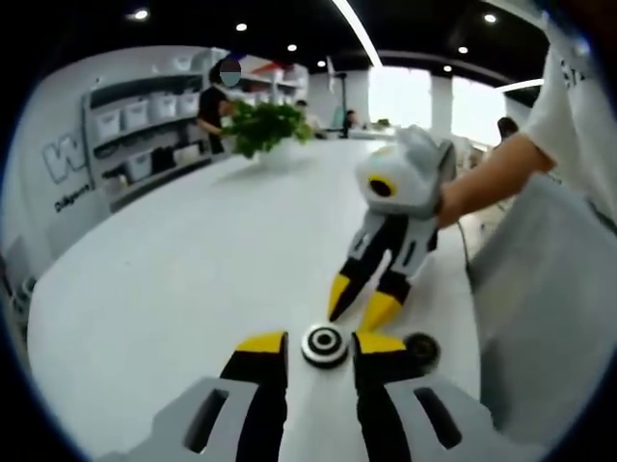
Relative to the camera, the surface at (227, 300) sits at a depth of 231 mm.
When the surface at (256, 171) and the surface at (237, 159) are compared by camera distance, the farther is the surface at (237, 159).
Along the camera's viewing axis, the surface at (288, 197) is 511 mm out.
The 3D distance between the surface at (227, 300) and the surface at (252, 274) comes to 54 mm.
